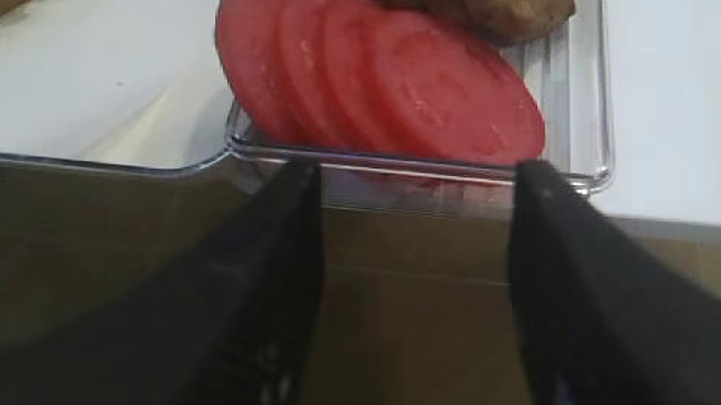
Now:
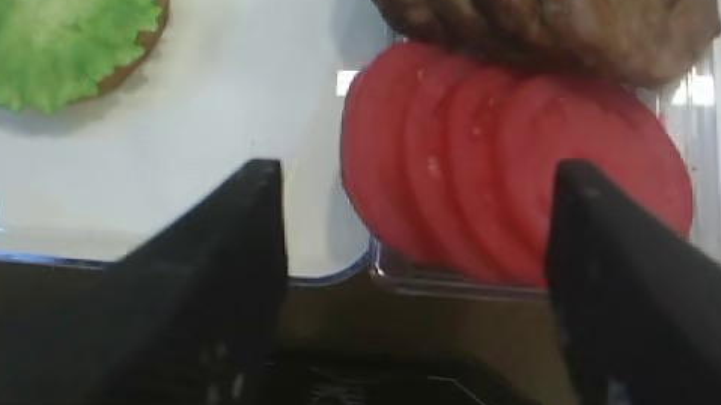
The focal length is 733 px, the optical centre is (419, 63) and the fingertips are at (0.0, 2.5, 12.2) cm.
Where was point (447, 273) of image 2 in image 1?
[308, 142]
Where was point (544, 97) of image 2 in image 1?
[416, 26]
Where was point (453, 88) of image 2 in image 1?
[332, 0]
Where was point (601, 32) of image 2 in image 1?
out of view
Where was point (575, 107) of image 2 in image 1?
[444, 44]
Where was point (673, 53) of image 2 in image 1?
[533, 7]
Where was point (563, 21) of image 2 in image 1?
out of view
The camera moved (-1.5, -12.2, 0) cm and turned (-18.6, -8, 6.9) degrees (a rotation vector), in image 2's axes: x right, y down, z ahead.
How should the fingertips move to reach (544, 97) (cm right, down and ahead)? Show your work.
Match in image 1: (416, 26)
Lens distortion: small
With the camera's turn undone = (416, 26) rotated by (18.6, 8, -6.9) degrees = (503, -233)
Disparity in y = -233 - 97 = -330 px
Pixels from centre = -233 - 63 = -296 px
Depth = (focal length · move down - pixels from centre · move ahead) / disparity = (733 · (-12.2) - (-296) · 0) / (-330) = (-8942.6 - 0) / (-330) = -8942.6 / (-330) = 27.1 cm
Right of the camera = (x - centre x) · depth / focal length = (544 - 419) · 27.1 / 733 = 4.6 cm
Down from the camera = (y - centre y) · depth / focal length = (97 - 63) · 27.1 / 733 = 1.3 cm
From the fingertips = (right, down, depth) - fingertips = (4.6, 1.3, 27.1) - (0.0, 2.5, 12.2) = (4.6, -1.2, 14.9) cm
Between the fingers? no
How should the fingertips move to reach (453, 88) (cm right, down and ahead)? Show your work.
Match in image 1: (332, 0)
Lens distortion: small
With the camera's turn undone = (332, 0) rotated by (18.6, 8, -6.9) degrees = (410, -248)
Disparity in y = -248 - 88 = -336 px
Pixels from centre = -248 - 63 = -311 px
Depth = (focal length · move down - pixels from centre · move ahead) / disparity = (733 · (-12.2) - (-311) · 0) / (-336) = (-8942.6 - 0) / (-336) = -8942.6 / (-336) = 26.6 cm
Right of the camera = (x - centre x) · depth / focal length = (453 - 419) · 26.6 / 733 = 1.2 cm
Down from the camera = (y - centre y) · depth / focal length = (88 - 63) · 26.6 / 733 = 0.9 cm
From the fingertips = (right, down, depth) - fingertips = (1.2, 0.9, 26.6) - (0.0, 2.5, 12.2) = (1.2, -1.6, 14.4) cm
Between the fingers? no
